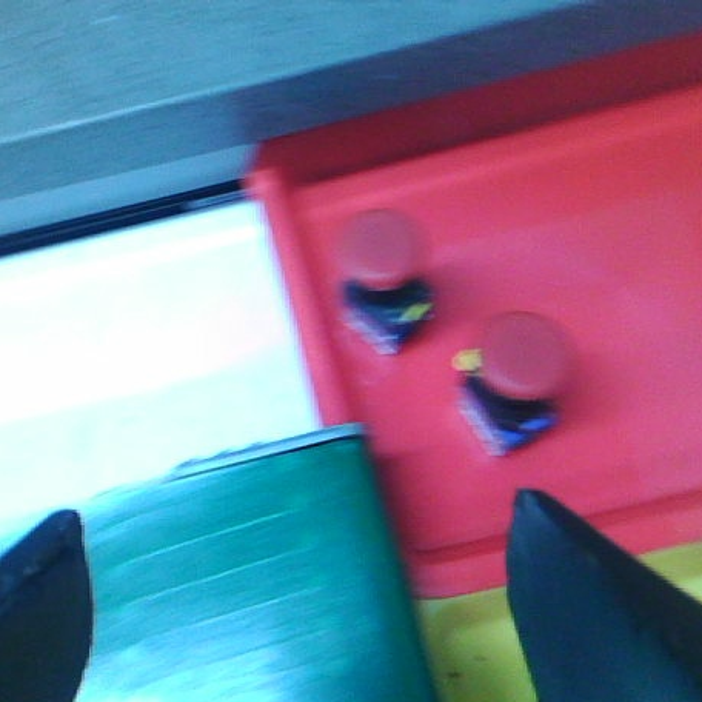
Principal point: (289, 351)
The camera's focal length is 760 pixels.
Locate the red button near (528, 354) in 3D relative to the camera. Output x, y, z in millimeters, where the axes are x right, y down, z forward.
[94, 1, 300]
